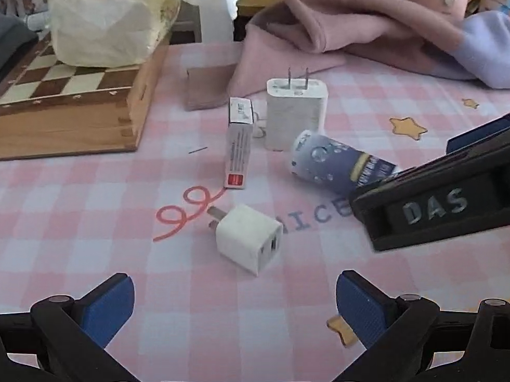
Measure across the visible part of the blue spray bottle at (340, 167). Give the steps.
True size ~ 3.2 cm
Opposite edges: (331, 191), (349, 146)
Apparent size = sqrt((349 - 331)**2 + (191 - 146)**2) = 48 px
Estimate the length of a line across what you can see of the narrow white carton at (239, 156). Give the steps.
True size ~ 6.2 cm
Opposite edges: (238, 188), (242, 98)
Apparent size = sqrt((242 - 238)**2 + (188 - 98)**2) = 90 px
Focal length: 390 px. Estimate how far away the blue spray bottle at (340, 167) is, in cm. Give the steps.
Distance from the camera = focal length * true size / apparent size = 390 * 3.2 / 48 = 26.0 cm
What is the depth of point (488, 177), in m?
0.080
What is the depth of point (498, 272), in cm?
20.9
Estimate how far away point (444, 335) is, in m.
0.080
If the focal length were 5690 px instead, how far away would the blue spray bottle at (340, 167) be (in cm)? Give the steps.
Distance from the camera = focal length * true size / apparent size = 5690 * 3.2 / 48 = 379.3 cm
